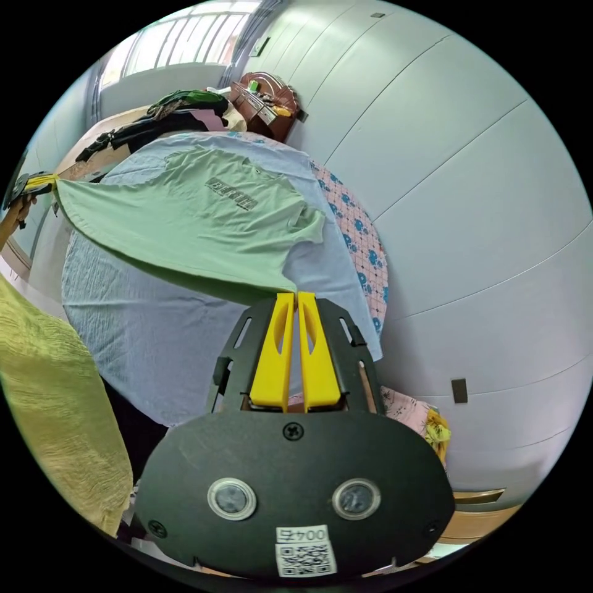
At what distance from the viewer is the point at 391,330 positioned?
1114 millimetres

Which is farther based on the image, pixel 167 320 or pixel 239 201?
pixel 239 201

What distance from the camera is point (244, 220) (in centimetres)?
53.5

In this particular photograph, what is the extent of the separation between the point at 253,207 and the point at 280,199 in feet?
0.455

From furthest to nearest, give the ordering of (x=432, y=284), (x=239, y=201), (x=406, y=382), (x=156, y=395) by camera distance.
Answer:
(x=406, y=382), (x=432, y=284), (x=239, y=201), (x=156, y=395)

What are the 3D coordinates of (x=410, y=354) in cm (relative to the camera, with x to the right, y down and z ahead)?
(82.4, 37.9, 103.5)

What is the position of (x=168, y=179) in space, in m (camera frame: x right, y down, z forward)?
(-0.445, -0.429, 0.424)

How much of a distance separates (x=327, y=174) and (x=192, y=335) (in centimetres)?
113.0

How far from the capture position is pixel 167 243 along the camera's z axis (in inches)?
15.83

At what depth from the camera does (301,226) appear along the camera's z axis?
25.84 inches

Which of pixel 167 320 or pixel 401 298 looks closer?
pixel 167 320

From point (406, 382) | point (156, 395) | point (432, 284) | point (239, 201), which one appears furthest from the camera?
point (406, 382)

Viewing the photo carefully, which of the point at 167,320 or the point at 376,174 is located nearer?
the point at 167,320

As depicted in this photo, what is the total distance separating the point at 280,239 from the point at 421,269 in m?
0.816

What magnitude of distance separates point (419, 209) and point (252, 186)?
0.849 metres

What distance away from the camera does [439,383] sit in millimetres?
877

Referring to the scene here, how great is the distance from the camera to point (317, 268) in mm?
629

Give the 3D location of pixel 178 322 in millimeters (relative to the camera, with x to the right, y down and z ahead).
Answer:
(-289, 55, 372)

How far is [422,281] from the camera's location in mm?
842

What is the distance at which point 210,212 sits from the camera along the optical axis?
494 millimetres

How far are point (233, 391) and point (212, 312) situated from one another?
40.6cm

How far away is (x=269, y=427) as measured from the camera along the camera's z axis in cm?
4.6

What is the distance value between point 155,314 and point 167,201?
38.0cm
